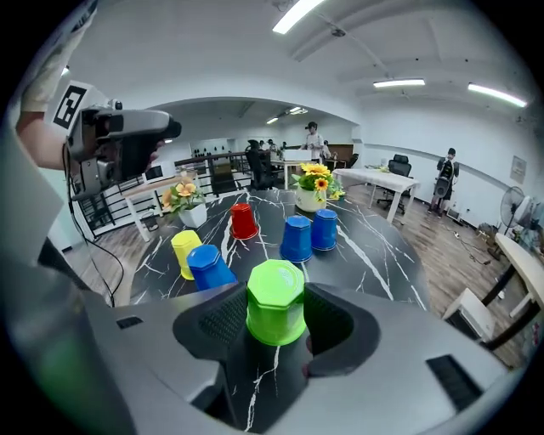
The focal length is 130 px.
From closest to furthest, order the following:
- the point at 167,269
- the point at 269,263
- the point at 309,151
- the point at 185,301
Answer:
the point at 185,301 < the point at 269,263 < the point at 167,269 < the point at 309,151

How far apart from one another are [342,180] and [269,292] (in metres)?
1.732

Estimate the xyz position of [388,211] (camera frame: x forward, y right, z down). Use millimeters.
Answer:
(2136, 2342, -203)

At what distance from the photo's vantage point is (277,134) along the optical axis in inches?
227.85

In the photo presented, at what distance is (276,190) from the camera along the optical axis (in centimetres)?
70.7

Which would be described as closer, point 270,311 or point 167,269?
point 270,311

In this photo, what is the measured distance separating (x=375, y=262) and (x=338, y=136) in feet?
19.923

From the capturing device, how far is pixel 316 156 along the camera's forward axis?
288.7 cm

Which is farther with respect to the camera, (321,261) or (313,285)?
(321,261)

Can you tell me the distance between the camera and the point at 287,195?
622 millimetres

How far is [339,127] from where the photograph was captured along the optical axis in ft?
13.902

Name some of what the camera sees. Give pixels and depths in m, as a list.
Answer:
- upside-down green cup [276,302]: 0.097 m
- sunflower vase [312,194]: 0.422 m

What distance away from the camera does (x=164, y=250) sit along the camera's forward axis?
0.280 m

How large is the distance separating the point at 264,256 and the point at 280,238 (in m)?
0.073

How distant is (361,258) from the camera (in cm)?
24.7

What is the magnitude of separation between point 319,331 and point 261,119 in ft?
23.085

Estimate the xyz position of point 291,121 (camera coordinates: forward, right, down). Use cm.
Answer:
(588.8, 88.4, -543.5)

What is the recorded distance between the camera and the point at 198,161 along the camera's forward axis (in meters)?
2.299
